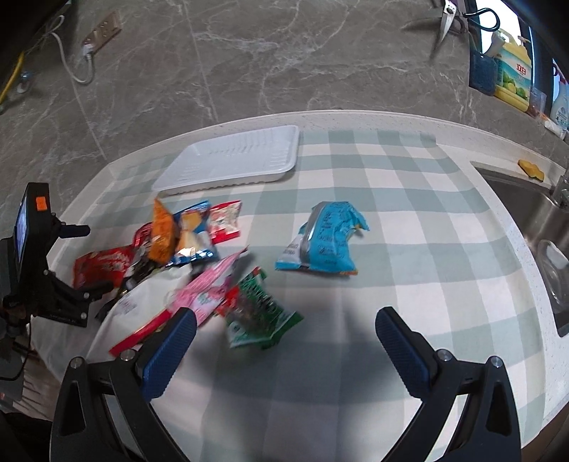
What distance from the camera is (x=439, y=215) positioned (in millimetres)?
244

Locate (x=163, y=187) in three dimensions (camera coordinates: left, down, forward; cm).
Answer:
(22.4, -10.5, 34.5)

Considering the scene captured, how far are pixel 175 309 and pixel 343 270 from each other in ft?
0.516

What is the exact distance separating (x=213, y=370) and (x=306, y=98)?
49.6 centimetres

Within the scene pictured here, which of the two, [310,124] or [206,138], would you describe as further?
[206,138]

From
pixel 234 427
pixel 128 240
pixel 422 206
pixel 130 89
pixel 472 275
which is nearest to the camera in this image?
pixel 234 427

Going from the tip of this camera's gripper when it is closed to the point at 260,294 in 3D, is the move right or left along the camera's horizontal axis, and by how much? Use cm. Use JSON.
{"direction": "left", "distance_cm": 2.4}

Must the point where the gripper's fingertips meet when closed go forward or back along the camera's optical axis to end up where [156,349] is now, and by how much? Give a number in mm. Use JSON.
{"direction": "back", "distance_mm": 62}

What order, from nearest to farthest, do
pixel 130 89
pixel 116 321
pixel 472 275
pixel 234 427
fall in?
pixel 234 427
pixel 116 321
pixel 472 275
pixel 130 89

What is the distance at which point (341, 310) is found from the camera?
0.192 meters

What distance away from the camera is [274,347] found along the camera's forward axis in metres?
0.179

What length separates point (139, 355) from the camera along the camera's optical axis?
0.062 meters

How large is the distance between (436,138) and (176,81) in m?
0.628

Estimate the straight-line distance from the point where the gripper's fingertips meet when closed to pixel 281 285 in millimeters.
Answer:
92

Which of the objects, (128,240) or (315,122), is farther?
(315,122)

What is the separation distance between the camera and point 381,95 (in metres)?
0.353

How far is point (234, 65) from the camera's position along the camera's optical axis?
13.12 inches

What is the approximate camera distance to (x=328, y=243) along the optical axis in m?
0.190

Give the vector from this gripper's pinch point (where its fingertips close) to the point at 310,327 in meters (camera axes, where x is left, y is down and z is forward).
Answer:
(-0.022, 0.039, 0.058)

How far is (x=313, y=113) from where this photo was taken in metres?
0.405

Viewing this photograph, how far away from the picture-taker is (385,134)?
15.75 inches

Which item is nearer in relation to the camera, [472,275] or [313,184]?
[472,275]

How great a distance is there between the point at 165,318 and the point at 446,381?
0.694ft

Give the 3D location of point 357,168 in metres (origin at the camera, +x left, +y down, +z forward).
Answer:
(-0.120, -0.128, 0.334)

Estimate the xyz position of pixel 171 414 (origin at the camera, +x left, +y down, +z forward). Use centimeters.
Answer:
(10.8, 16.0, 13.7)

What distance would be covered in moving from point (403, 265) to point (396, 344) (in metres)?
0.151

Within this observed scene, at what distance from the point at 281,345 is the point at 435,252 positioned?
0.197 metres
